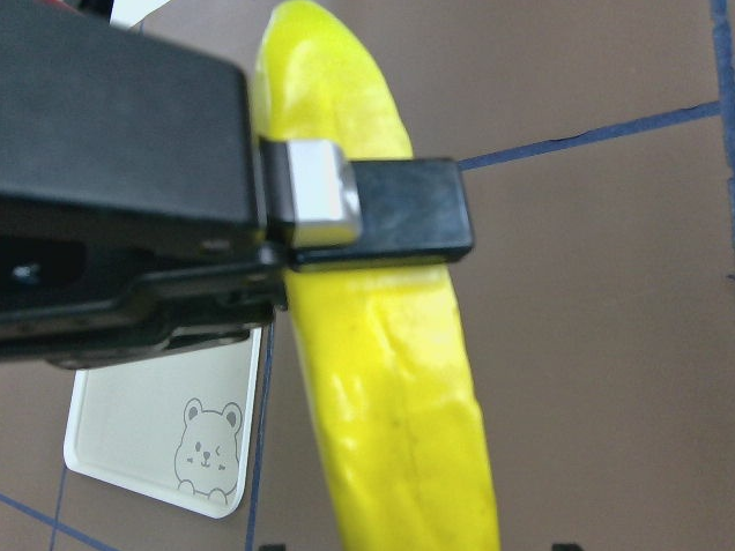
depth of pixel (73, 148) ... 8.1 cm.
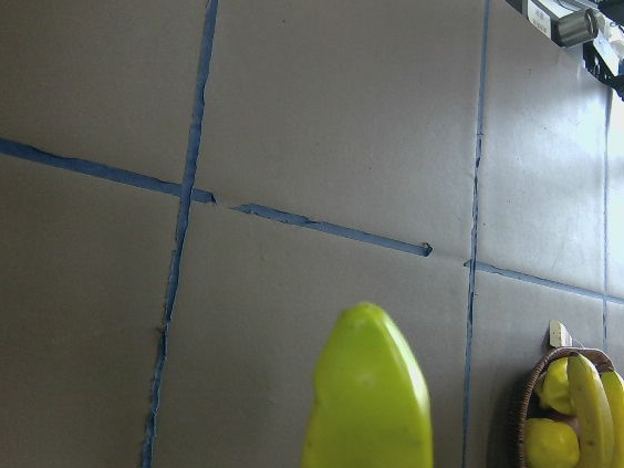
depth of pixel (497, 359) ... 67.3 cm.
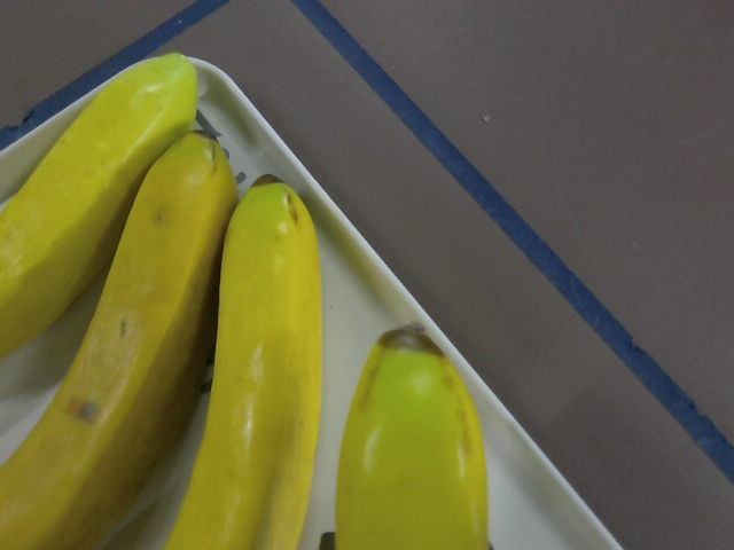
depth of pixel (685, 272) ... 20.8 cm.
